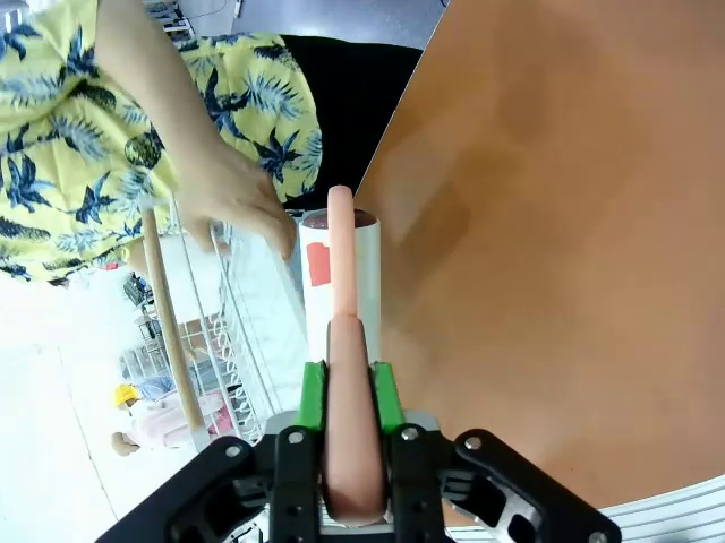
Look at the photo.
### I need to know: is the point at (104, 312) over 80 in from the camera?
Yes

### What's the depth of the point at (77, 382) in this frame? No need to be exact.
443 cm

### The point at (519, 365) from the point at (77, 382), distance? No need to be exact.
578 cm

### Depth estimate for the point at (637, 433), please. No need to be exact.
35 cm

